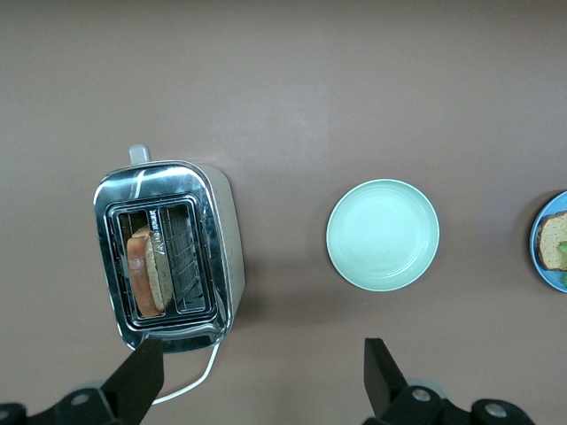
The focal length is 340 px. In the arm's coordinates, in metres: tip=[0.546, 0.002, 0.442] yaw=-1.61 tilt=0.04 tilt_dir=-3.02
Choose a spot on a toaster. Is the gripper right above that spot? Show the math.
Toaster: at (180, 198)
Where the gripper would land: (278, 218)
Gap right in the image ≈ -0.117 m
Gap up in the image ≈ 0.051 m
Image right, in the arm's axes = (cos(yaw), sin(yaw)) = (cos(-1.61), sin(-1.61)) = (-0.039, -0.999)
Image up, in the arm's axes = (-sin(yaw), cos(yaw)) = (0.999, -0.039)
Move = gap right × image right + gap up × image up = -0.117 × (-0.039, -0.999) + 0.051 × (0.999, -0.039) = (0.056, 0.115) m
Target = tip + move = (0.546, 0.002) + (0.056, 0.115) = (0.602, 0.117) m
Distance to move = √(0.056² + 0.115²) = 0.128 m
Lined up (within 0.02 m)? 0.128 ≥ 0.02, so no
